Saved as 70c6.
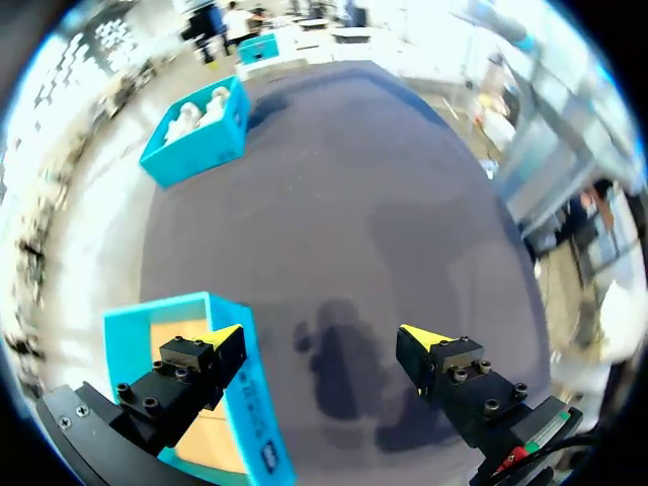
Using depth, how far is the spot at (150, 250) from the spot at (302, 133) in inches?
20.9 in.
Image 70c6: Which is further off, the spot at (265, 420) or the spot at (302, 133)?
The spot at (302, 133).
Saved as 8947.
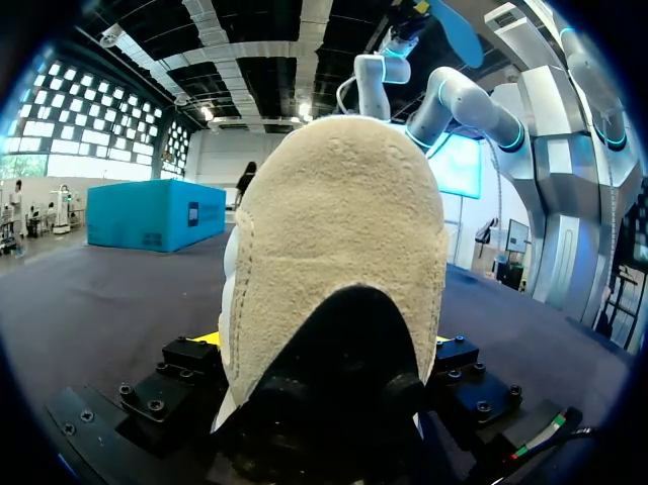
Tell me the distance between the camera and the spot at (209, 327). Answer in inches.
5.7 in.
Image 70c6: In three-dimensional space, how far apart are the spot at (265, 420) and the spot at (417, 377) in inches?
11.8 in.
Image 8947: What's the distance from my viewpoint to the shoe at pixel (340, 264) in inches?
2.1 in.
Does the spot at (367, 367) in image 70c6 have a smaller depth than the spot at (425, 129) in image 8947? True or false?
True.
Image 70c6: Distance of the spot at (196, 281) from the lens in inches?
15.5 in.
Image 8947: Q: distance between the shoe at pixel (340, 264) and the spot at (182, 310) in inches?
7.0 in.
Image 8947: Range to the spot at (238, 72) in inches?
126.5 in.
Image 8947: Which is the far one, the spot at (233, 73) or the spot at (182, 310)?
The spot at (233, 73).
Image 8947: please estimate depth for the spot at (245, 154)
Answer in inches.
230.6 in.
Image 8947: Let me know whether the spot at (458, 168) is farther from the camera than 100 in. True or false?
False.
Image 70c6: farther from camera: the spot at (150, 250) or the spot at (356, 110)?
The spot at (356, 110).
